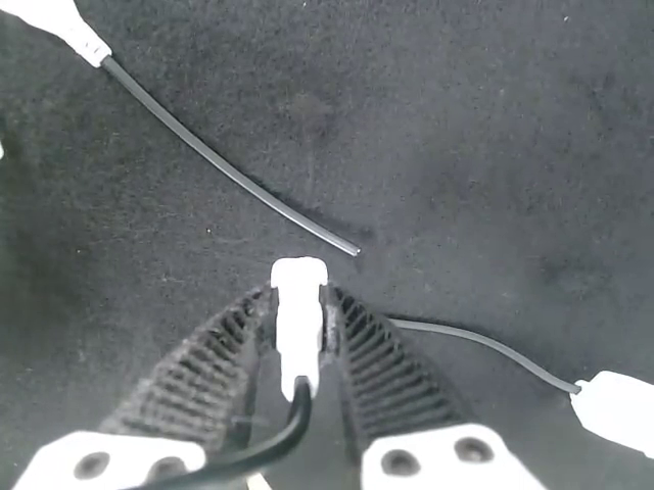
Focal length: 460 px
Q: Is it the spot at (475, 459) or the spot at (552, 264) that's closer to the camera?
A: spot at (475, 459)
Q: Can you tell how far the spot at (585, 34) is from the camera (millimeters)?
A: 205
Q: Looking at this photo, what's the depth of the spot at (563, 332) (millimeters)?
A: 235
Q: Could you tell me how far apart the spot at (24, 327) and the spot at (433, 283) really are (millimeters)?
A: 199
